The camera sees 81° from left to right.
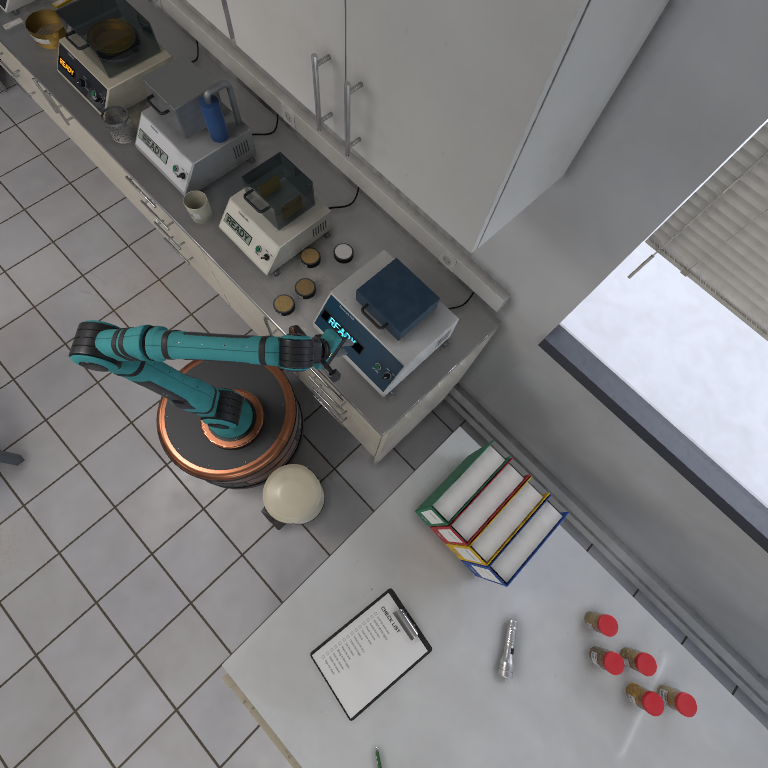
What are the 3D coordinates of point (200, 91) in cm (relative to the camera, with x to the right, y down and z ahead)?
(-64.0, -102.0, 156.6)

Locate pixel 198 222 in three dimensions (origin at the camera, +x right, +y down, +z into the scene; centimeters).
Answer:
(-69.8, -60.8, 168.9)

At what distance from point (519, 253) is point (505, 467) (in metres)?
0.642

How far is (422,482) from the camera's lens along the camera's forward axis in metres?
1.592

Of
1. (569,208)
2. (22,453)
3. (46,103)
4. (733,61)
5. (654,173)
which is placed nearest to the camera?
(733,61)

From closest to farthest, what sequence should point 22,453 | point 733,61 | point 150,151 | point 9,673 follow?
point 733,61 → point 150,151 → point 9,673 → point 22,453

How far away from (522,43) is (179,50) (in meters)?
2.011

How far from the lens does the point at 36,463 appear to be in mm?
2234

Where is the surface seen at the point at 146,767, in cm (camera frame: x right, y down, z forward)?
(-100.1, 161.6, 189.1)

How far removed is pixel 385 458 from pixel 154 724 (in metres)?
1.533

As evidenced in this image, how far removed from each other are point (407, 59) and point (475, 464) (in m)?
0.992

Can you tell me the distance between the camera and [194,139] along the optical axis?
165.6 centimetres

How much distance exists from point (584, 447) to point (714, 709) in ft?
2.981

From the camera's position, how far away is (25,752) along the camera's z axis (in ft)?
6.156

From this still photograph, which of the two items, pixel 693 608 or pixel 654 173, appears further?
pixel 693 608

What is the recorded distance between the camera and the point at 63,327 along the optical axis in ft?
8.081

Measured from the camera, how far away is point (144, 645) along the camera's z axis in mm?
2029

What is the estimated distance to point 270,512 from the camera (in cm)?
190.1

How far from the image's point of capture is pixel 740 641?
6.390 ft

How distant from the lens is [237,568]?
7.071 ft

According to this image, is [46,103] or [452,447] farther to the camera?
[46,103]

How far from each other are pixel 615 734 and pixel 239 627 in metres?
1.548

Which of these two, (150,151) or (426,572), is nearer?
(426,572)
